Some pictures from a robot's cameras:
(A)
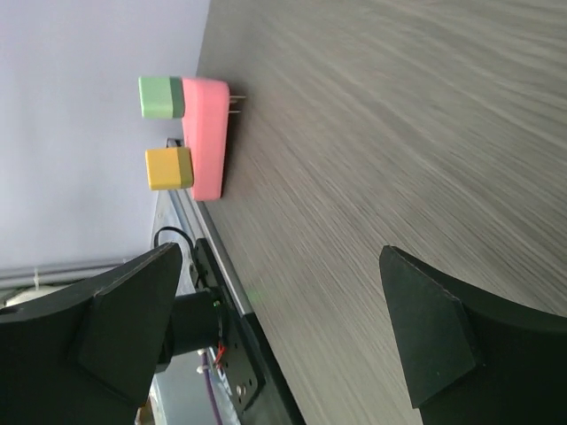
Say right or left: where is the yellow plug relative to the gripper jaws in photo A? Left.
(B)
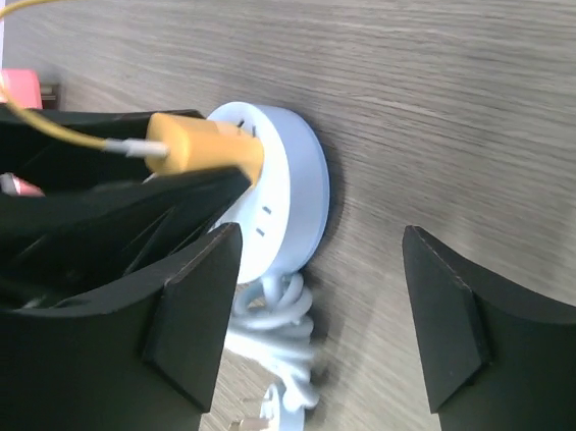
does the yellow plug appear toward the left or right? Left.
